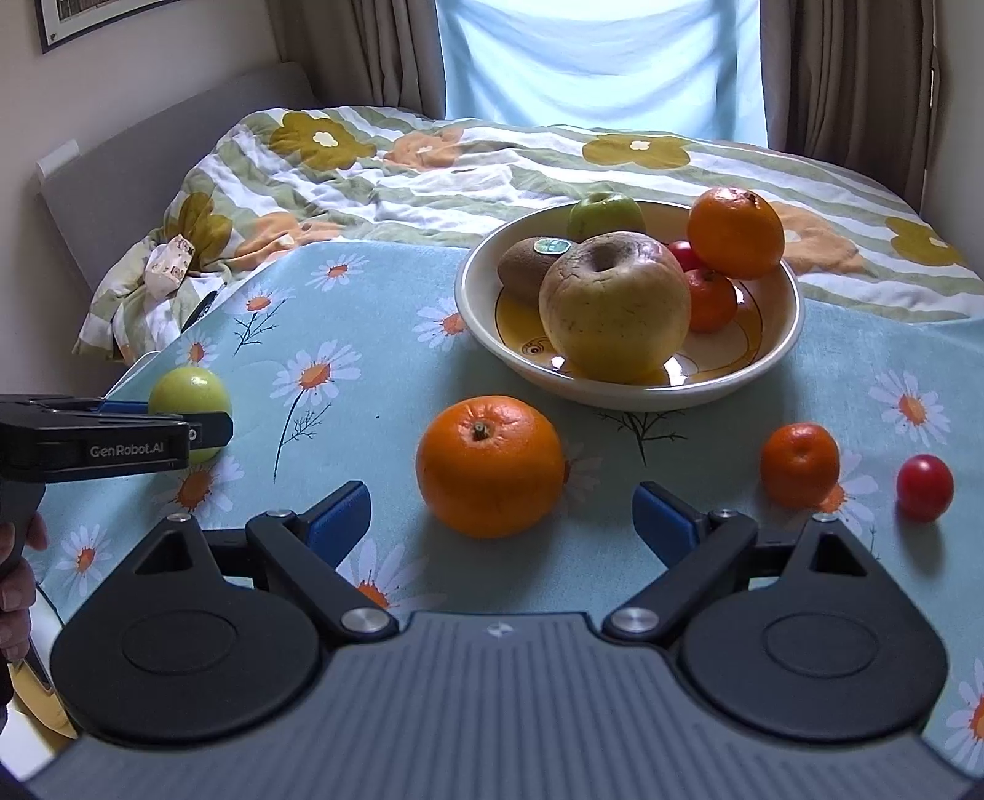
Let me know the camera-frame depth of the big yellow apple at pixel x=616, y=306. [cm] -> Its depth is about 18.2 cm.
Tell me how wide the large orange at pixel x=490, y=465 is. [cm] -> roughly 5.7 cm
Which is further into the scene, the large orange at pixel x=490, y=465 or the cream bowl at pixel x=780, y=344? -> The cream bowl, by depth.
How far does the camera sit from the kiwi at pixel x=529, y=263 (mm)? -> The depth is 255 mm.
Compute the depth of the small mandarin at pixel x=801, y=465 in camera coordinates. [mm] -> The camera is 150 mm from the small mandarin at pixel x=801, y=465.
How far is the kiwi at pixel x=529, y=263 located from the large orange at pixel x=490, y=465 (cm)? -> Straight line: 13.8 cm.
